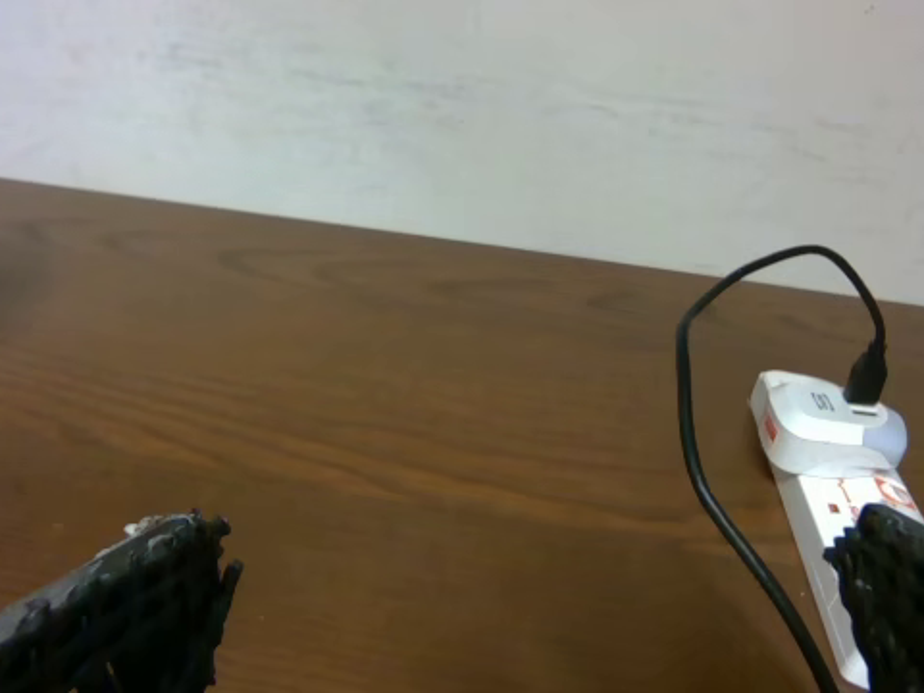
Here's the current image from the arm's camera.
### How far must you still advance to be level with the black plug @ (869, 372), in centimeters? Leave out the unit.
22.6

### To grab the black plug @ (869, 372), do I steer left or right?
right

